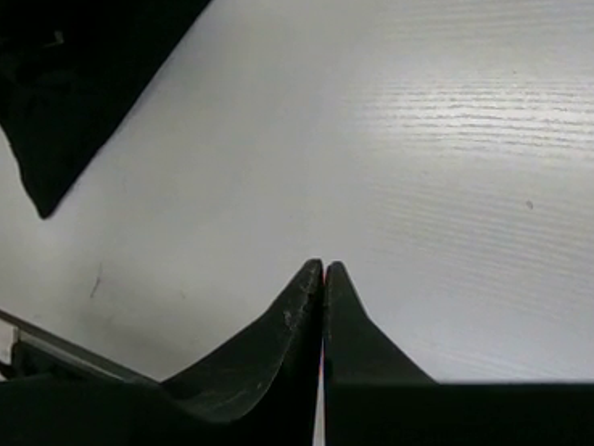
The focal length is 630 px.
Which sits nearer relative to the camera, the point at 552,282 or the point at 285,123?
the point at 552,282

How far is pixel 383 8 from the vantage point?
1.281 feet

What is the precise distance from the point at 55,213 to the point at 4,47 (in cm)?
20.4

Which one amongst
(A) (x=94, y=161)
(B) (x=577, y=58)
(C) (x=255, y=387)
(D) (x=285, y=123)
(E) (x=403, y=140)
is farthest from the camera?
(A) (x=94, y=161)

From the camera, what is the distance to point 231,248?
49.8cm

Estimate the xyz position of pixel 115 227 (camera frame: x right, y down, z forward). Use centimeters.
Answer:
(-16.6, 0.4, 59.7)

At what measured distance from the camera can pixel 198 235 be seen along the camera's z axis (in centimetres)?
52.2

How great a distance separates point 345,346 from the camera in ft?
0.306

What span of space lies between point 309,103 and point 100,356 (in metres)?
0.347

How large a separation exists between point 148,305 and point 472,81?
353 mm

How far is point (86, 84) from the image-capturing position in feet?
1.958

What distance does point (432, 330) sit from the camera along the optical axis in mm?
388

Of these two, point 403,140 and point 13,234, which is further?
point 13,234

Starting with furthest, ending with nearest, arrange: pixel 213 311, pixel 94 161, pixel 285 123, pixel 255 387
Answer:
pixel 94 161 > pixel 213 311 > pixel 285 123 > pixel 255 387

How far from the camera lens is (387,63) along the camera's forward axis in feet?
1.289

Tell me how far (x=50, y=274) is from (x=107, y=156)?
0.162 metres

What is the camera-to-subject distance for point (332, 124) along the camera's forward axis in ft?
1.393

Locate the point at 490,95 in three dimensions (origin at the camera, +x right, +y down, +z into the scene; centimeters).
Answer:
(11.0, -7.3, 35.0)

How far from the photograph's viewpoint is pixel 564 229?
12.98 inches

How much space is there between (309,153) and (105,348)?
12.34 inches

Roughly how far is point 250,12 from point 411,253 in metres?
0.217

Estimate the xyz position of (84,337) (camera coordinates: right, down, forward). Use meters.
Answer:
(-0.208, 0.112, 0.646)

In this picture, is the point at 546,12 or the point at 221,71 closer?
the point at 546,12
